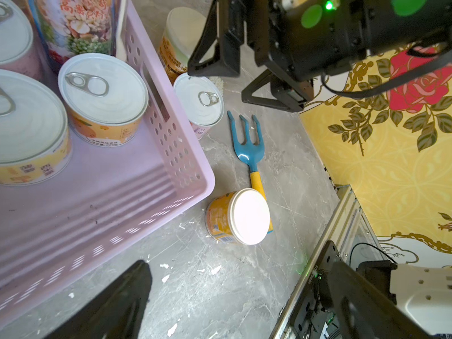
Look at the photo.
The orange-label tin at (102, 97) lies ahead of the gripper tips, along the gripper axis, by 0.134 metres.
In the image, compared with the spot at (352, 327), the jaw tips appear higher.
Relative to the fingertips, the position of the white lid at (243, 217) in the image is higher.
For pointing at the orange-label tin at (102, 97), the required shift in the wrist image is up.
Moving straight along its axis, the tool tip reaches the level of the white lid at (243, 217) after 0.120 metres.
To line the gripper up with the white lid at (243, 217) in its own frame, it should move 0.009 metres to the right and 0.074 metres down.
